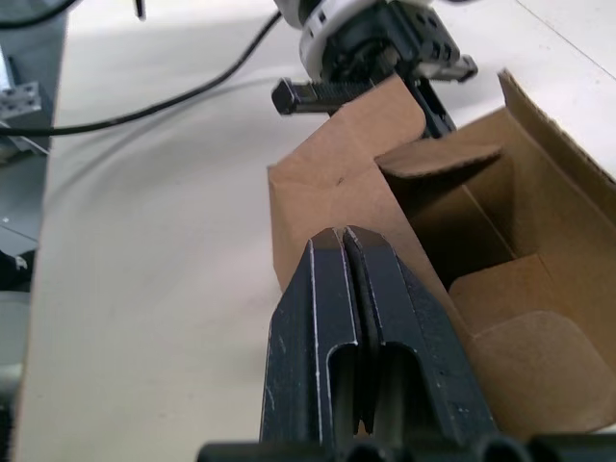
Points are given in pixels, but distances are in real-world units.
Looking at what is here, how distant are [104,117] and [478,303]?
24.7 centimetres

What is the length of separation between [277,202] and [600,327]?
96 millimetres

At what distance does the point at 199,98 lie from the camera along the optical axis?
0.818ft

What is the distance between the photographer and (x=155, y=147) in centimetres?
22.8

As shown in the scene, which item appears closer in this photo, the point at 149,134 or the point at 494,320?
the point at 494,320

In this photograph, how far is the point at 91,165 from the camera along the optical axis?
22.3 centimetres

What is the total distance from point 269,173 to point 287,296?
0.071 metres

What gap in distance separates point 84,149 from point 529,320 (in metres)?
0.247

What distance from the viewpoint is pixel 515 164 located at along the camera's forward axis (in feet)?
0.377

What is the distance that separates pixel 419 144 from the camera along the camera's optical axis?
0.410 feet

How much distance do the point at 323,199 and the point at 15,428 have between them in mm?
152

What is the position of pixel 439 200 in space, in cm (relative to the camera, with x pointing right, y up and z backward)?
(4.7, 1.0, -13.7)

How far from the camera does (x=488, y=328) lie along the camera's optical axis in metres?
0.092

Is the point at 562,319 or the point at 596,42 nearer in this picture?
the point at 562,319

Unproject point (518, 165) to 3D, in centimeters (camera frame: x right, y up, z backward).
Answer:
(6.3, 1.9, -11.4)

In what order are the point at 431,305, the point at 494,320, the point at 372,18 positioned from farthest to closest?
1. the point at 372,18
2. the point at 494,320
3. the point at 431,305

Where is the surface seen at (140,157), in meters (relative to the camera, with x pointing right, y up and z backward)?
(-0.102, 0.043, -0.225)

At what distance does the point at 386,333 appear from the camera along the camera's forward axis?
0.061 meters

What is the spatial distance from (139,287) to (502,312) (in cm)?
15.4

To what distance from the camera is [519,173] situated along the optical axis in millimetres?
115

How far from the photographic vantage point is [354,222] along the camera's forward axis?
0.109 metres

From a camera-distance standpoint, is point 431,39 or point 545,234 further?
point 431,39

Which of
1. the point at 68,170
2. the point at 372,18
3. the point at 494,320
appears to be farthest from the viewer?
the point at 68,170
